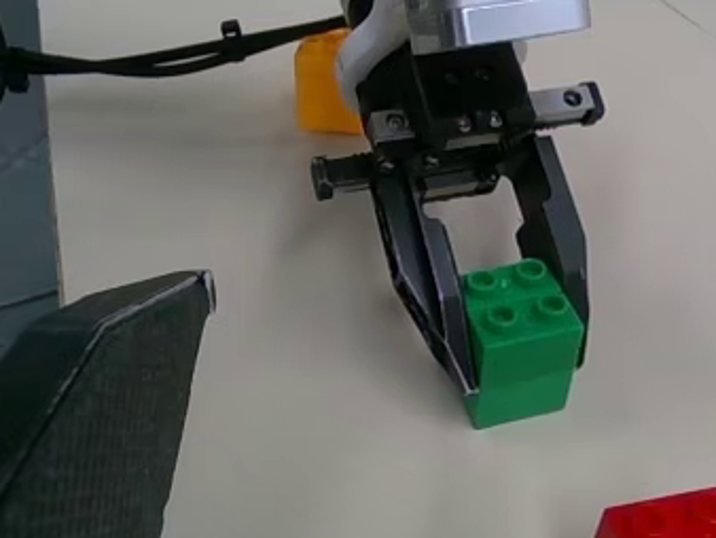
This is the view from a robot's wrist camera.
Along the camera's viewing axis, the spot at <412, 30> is 8.5 inches out.
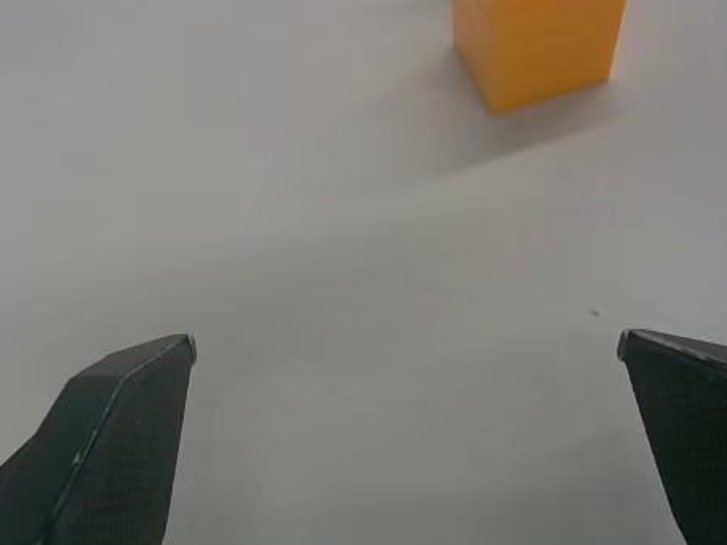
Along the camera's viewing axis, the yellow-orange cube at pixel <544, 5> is 5.3 inches out.
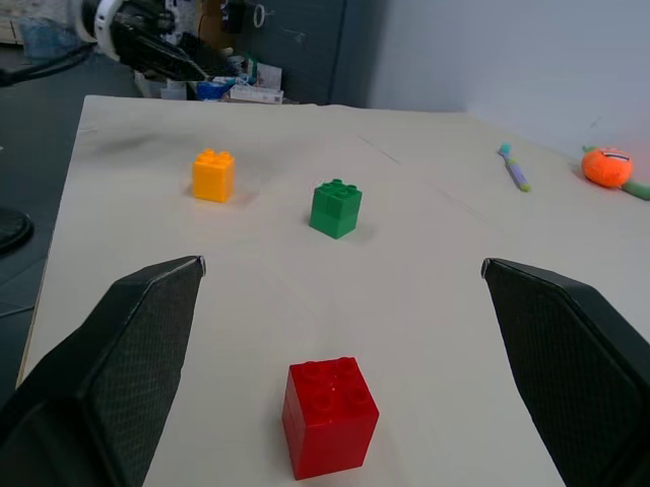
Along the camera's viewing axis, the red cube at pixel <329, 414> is 6.1 inches out.
